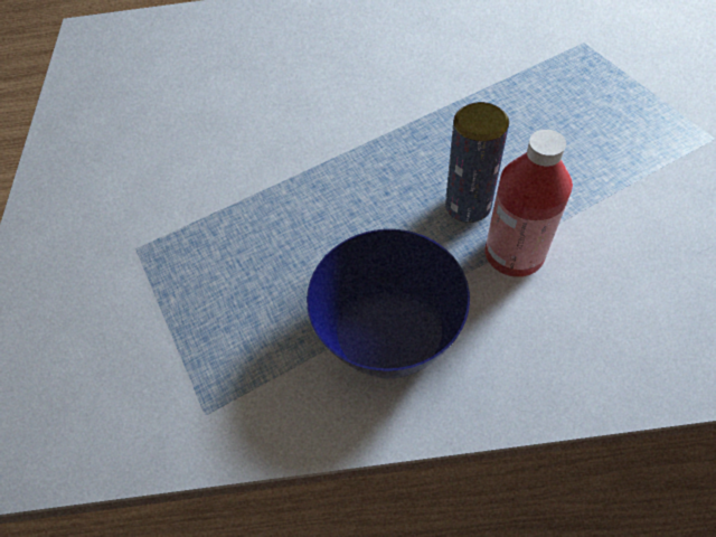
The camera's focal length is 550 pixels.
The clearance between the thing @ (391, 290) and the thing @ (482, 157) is 8.0 cm.
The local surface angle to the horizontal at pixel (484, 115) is 0 degrees.
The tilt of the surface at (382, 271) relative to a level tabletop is 71 degrees.
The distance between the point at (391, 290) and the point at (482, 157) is 16.4 cm.
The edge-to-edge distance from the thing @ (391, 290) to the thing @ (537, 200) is 5.8 cm.
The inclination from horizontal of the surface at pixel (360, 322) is 0 degrees.
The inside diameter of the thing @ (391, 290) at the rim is 14.5 cm.
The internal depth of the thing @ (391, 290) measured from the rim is 6.7 cm.
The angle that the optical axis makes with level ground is 57 degrees.
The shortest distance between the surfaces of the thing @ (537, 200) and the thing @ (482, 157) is 2.0 cm.
